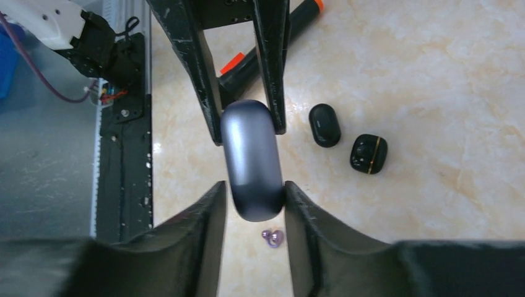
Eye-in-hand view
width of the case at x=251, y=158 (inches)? Approx. 1.0 in.
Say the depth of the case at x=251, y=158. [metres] Approx. 0.120 m.
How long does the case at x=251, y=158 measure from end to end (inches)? Approx. 2.3 in.
